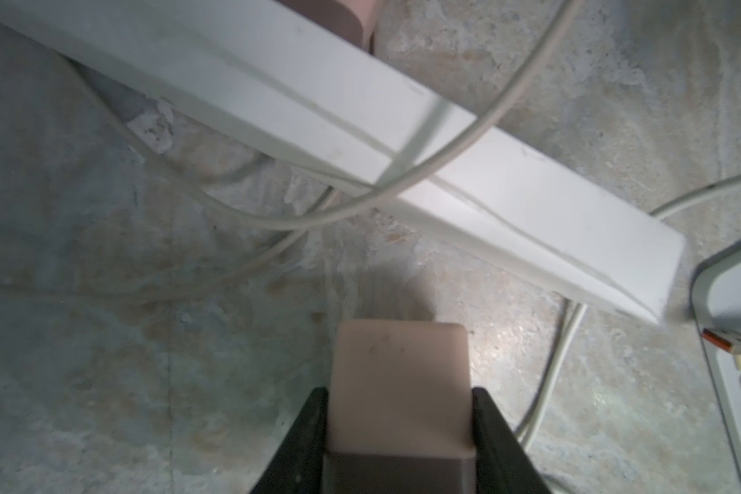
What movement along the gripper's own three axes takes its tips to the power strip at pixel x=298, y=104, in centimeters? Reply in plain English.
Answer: Should be 2.0 cm to the left, 8.3 cm up and 0.5 cm forward.
